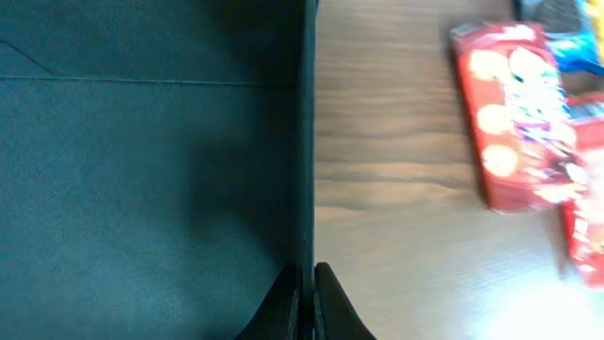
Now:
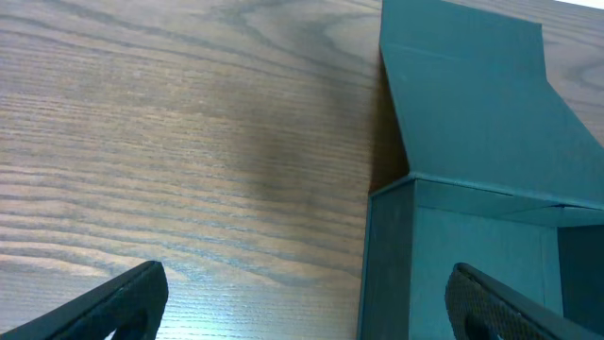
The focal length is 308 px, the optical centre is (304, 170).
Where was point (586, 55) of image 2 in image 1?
out of view
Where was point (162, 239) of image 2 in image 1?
out of view
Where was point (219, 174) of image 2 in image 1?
out of view
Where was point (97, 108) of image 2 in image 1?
out of view
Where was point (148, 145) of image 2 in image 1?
out of view
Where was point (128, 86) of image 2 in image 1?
out of view
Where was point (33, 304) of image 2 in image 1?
out of view
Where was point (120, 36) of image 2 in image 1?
out of view
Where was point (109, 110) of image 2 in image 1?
out of view
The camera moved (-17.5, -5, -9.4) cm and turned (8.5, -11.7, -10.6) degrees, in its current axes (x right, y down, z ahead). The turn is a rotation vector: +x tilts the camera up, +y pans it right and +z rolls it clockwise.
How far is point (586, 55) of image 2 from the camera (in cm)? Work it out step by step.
Match in image 1: out of view, so can't triangulate
Depth: about 36.7 cm
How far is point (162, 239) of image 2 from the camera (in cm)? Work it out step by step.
Match in image 1: out of view, so can't triangulate
Depth: about 24.6 cm
